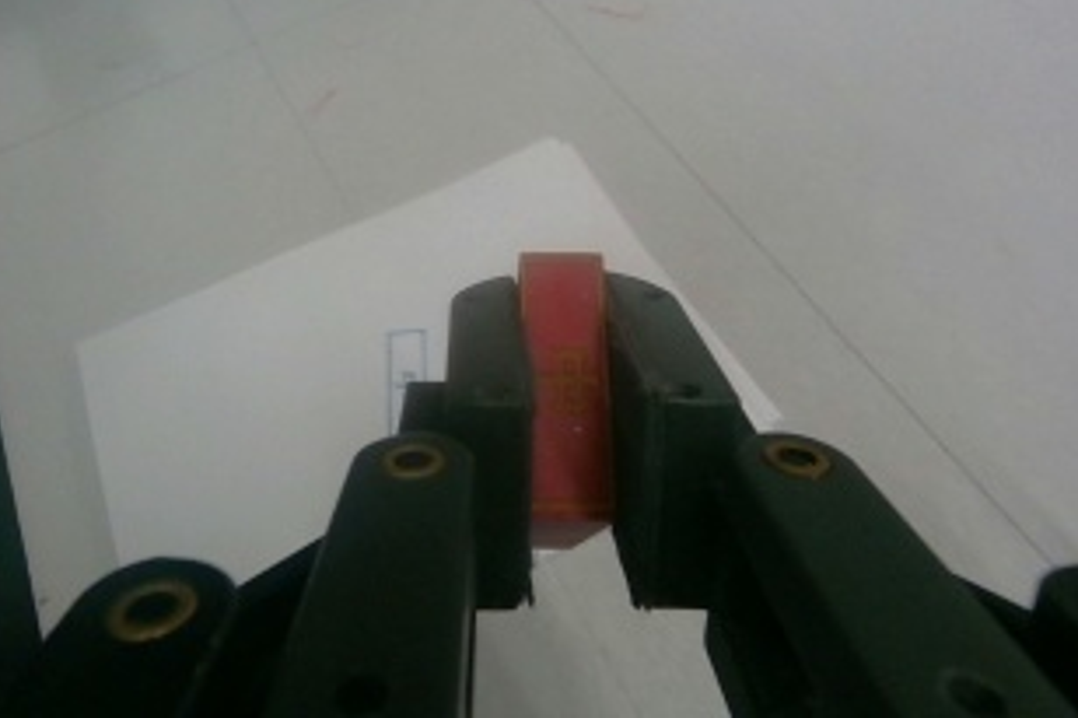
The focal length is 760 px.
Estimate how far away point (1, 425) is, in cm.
19.8
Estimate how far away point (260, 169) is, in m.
0.23
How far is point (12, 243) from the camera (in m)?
0.23
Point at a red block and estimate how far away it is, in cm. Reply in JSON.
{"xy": [561, 394], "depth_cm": 9.3}
